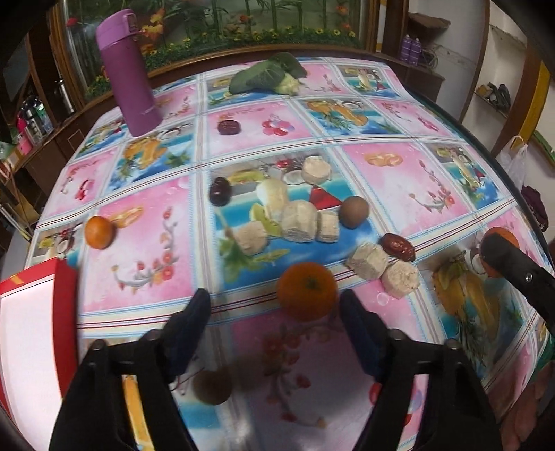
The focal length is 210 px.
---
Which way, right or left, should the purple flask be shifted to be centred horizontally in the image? Right.
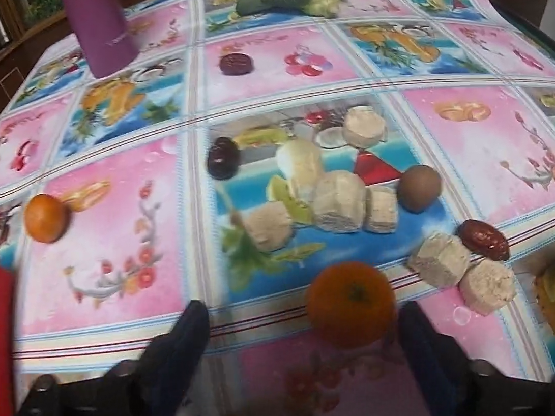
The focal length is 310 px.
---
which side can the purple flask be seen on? Left.
